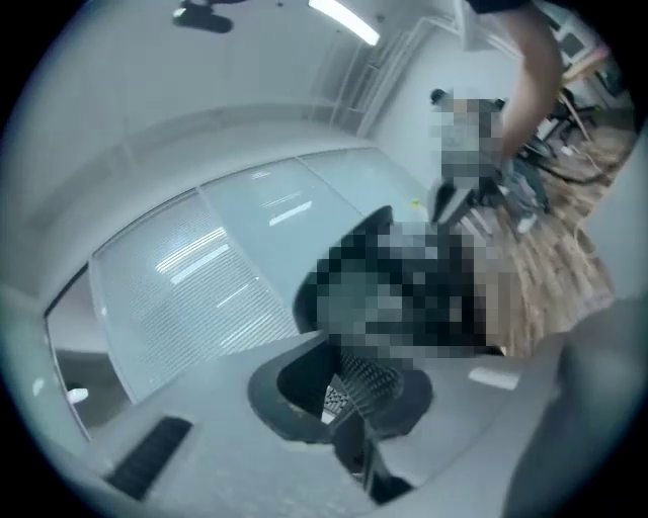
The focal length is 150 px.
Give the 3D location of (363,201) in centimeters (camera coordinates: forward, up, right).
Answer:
(155.8, 60.4, 40.5)

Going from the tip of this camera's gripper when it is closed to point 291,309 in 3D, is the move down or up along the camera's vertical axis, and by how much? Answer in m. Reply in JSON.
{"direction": "down", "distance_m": 0.243}

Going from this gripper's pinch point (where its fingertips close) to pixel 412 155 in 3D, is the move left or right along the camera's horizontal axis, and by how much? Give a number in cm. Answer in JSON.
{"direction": "right", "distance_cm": 173.0}

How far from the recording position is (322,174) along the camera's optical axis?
5.044 feet

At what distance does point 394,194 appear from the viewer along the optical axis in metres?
1.91

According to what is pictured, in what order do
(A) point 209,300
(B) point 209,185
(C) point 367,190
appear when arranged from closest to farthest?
(A) point 209,300
(B) point 209,185
(C) point 367,190

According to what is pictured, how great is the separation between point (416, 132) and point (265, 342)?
3959mm

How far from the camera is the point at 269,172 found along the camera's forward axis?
1290 mm

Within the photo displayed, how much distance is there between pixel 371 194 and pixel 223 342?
189.6 cm

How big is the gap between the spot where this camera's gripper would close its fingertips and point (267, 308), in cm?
80.8

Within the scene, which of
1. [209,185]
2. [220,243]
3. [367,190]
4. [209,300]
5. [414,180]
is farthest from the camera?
[414,180]

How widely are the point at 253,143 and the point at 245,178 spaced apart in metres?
0.71

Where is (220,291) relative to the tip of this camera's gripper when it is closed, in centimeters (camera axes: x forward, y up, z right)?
(64.0, -13.8, -60.4)

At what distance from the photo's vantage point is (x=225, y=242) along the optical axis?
34.65 inches

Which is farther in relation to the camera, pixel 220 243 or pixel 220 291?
pixel 220 243

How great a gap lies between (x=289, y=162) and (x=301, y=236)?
0.96 metres

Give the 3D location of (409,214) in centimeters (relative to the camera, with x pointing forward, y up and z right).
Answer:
(179.5, 55.7, 107.7)

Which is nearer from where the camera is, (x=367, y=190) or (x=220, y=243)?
(x=220, y=243)

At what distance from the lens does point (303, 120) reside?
2.20 meters

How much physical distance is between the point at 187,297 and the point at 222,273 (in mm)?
245

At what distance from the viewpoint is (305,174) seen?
4.741 feet

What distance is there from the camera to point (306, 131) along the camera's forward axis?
2.00 metres

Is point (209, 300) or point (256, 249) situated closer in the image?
point (209, 300)

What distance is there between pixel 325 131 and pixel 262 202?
2199 mm

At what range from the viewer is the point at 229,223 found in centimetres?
94.1

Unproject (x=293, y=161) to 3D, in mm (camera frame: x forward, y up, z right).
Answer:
(1492, 1062, -362)

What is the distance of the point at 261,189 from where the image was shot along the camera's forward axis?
3.825 feet
